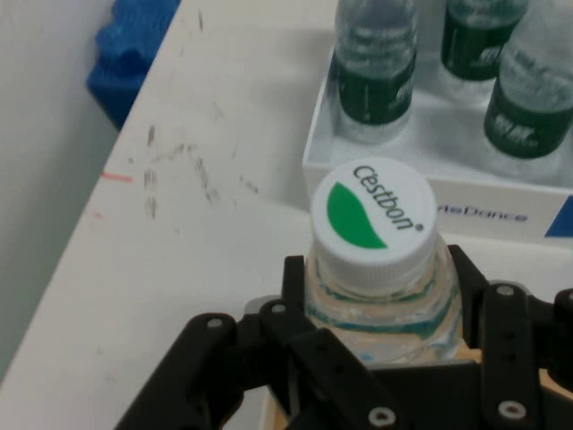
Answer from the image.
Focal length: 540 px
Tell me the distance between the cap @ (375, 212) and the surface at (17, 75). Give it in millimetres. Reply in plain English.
The segment joining the cap @ (375, 212) and the surface at (17, 75) has a length of 571 mm.

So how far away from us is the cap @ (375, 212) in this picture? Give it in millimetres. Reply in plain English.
The cap @ (375, 212) appears at a camera distance of 142 mm.

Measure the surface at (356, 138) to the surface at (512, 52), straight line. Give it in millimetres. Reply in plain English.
A straight line from the surface at (356, 138) to the surface at (512, 52) would be 155 mm long.

